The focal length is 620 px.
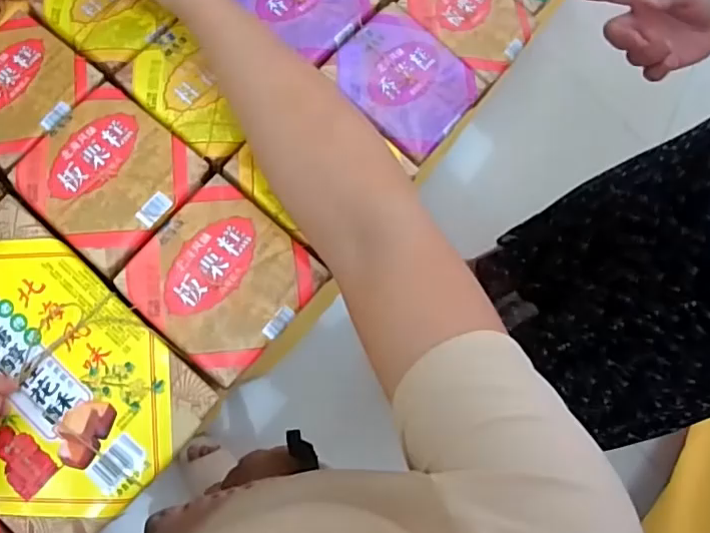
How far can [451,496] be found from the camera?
0.26m

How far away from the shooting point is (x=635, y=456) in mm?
1559

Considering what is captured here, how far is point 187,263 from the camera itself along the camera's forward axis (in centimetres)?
38.2

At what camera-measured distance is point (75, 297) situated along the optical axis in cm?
36.8

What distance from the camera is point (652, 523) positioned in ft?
3.77

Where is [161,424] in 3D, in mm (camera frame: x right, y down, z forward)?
(-118, 100, 365)

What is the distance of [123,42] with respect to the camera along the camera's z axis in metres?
0.41

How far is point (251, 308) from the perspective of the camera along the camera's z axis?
1.272ft

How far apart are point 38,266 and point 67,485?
14.6 cm

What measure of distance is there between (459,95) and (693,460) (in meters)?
1.18

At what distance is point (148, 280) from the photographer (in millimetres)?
374

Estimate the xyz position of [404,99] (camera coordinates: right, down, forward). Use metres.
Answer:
(0.040, -0.125, 0.458)

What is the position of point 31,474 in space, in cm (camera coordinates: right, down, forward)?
(-19.9, 13.5, 33.7)

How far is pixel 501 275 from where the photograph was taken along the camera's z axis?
112.9cm
